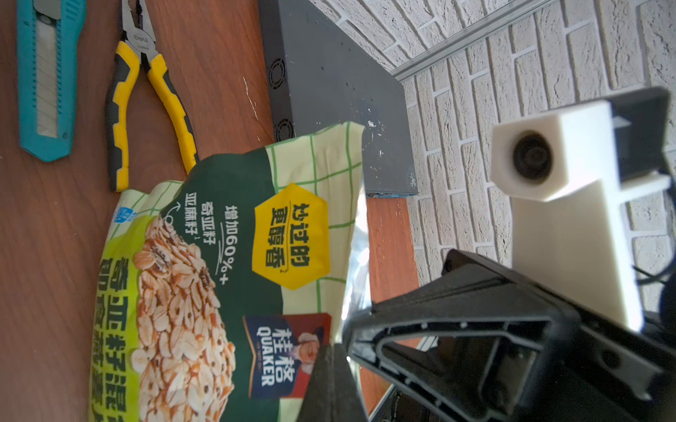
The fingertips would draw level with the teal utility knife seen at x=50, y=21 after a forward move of 16cm.
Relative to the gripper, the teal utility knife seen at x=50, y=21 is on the left.
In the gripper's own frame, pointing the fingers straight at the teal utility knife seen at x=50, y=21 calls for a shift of 22cm to the left and 13cm up.
